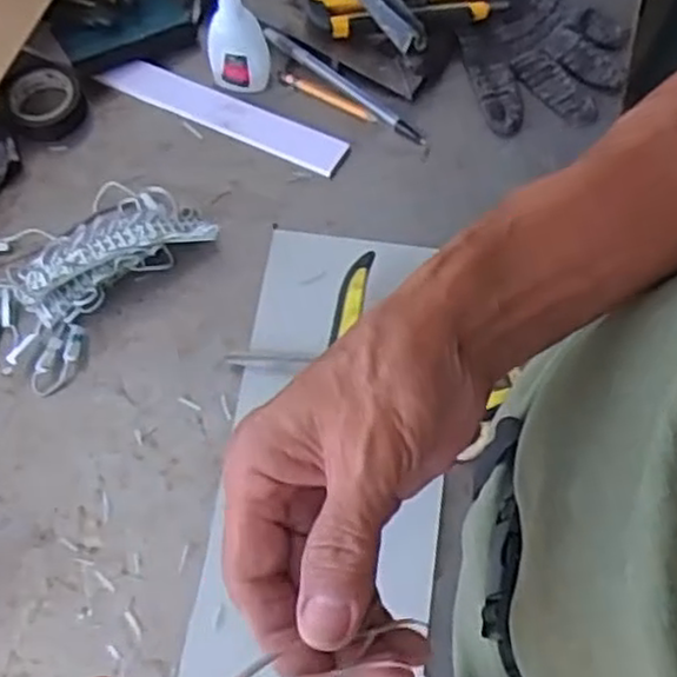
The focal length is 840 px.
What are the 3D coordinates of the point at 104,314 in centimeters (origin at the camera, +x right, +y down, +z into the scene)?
(-16.1, -1.6, 58.5)

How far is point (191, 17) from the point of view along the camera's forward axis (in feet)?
2.25

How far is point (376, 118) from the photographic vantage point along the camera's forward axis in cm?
63.8

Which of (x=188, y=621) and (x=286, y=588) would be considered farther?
(x=188, y=621)

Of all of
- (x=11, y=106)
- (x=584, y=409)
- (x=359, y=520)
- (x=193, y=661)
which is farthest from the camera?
(x=11, y=106)

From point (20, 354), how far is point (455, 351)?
36.3cm

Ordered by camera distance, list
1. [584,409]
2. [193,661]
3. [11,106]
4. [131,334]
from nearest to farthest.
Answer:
[584,409] < [193,661] < [131,334] < [11,106]

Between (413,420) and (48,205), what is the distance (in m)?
0.44

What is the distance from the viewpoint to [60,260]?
1.856ft

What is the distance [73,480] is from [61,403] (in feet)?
0.18

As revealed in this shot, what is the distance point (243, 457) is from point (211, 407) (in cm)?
26.6

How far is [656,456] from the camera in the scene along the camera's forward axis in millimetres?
271

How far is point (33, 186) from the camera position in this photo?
0.63m

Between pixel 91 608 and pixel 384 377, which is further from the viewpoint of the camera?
pixel 91 608

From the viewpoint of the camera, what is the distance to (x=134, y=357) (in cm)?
56.8

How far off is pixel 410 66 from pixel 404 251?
0.511ft

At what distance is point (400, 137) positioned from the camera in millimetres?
634

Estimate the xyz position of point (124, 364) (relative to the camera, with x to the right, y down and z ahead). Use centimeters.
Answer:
(-14.3, 1.8, 56.6)

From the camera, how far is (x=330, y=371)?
0.29 m

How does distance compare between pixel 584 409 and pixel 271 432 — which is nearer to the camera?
pixel 271 432

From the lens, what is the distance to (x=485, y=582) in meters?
0.37

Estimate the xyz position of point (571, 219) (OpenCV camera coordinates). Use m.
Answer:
(0.091, -0.046, 0.329)

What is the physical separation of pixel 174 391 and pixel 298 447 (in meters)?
0.28
